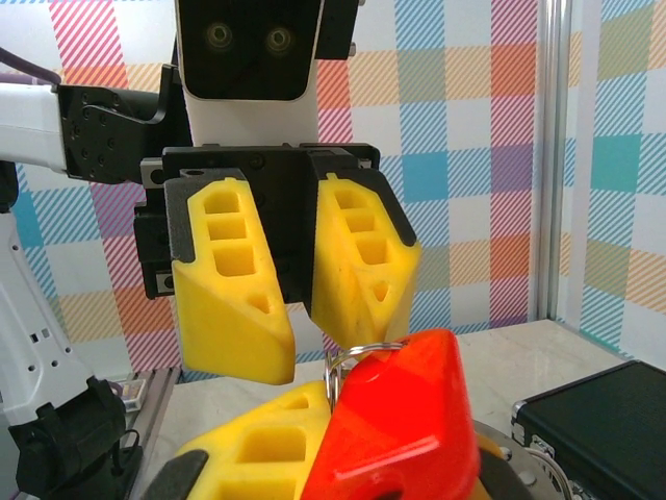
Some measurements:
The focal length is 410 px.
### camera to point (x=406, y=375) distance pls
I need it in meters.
Somewhere near 0.069 m.

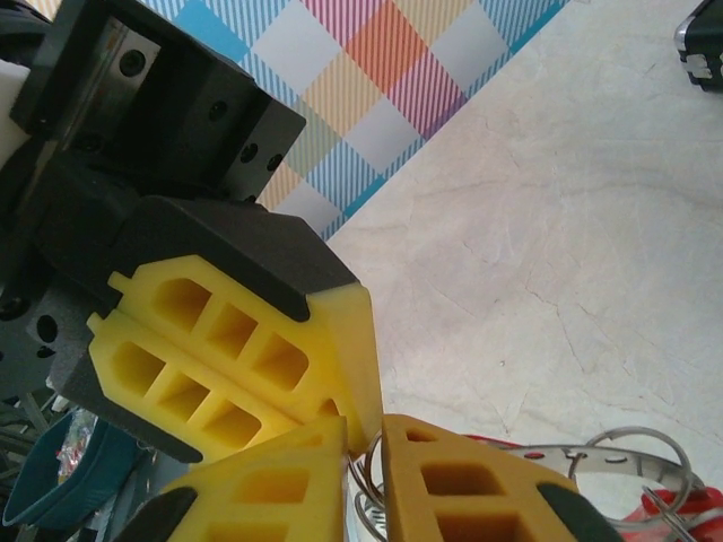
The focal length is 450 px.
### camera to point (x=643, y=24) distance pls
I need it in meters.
Somewhere near 0.447 m.

